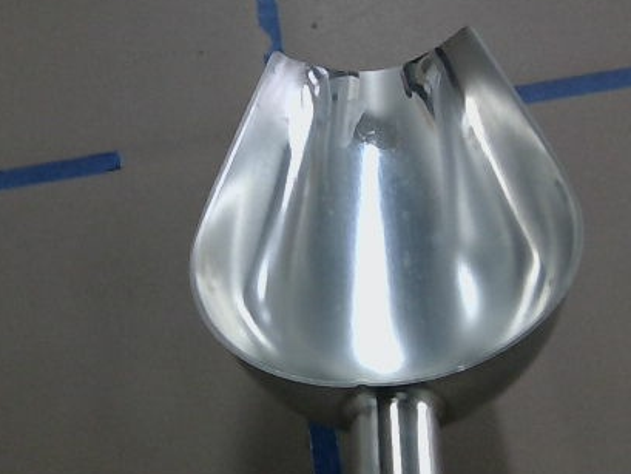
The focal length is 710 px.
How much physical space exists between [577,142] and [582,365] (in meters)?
0.095

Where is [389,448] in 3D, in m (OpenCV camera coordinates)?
(0.014, 0.040, 0.135)

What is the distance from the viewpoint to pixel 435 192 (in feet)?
0.574

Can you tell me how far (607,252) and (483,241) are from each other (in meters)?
0.133

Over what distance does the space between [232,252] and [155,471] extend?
4.97 inches

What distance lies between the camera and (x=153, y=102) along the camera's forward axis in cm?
32.3

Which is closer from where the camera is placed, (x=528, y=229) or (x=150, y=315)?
(x=528, y=229)

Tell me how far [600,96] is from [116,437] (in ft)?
0.791

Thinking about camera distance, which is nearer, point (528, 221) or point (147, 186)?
point (528, 221)

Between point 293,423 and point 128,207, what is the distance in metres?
0.114

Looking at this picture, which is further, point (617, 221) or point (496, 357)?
point (617, 221)

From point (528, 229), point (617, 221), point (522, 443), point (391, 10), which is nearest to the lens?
point (528, 229)

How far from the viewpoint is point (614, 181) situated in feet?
0.945

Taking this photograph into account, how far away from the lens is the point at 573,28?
320 mm

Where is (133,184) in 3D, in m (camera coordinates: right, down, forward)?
(-0.078, -0.022, 0.306)

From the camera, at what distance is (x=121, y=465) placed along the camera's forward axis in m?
0.260

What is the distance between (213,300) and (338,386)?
0.126ft

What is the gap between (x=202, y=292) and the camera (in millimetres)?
162

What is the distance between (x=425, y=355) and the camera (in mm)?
159

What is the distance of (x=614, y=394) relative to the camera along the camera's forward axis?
0.255 meters

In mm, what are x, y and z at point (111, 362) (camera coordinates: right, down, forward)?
(-77, 47, 276)

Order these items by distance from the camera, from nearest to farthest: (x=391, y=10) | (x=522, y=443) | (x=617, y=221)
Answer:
1. (x=522, y=443)
2. (x=617, y=221)
3. (x=391, y=10)

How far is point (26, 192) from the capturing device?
1.014ft
